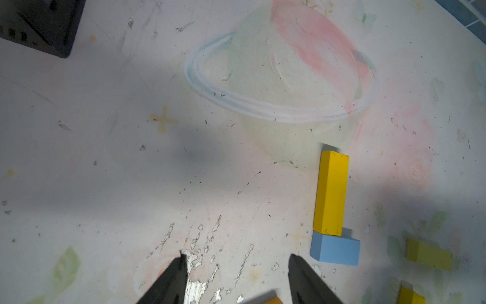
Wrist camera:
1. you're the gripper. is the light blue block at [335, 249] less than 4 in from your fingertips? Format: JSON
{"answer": false}
